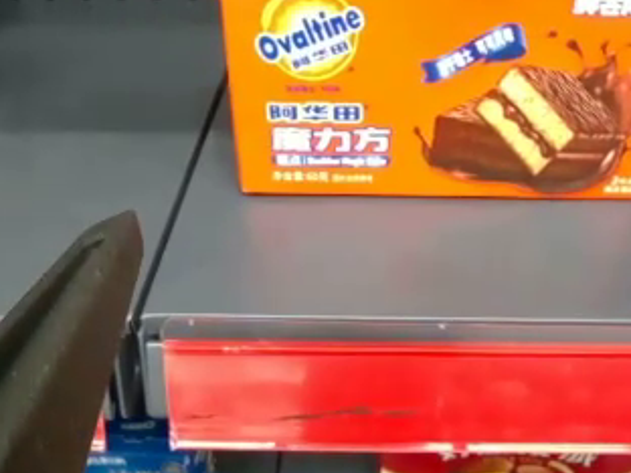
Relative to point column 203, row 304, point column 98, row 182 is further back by 7.1 cm.
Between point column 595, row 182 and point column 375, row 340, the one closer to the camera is point column 375, row 340.
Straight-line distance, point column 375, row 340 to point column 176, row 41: 30.3 cm.
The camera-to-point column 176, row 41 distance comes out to 46.6 cm.
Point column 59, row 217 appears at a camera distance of 30.4 cm.
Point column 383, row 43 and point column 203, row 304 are 12.8 cm apart.
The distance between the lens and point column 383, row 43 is 27.2 cm.
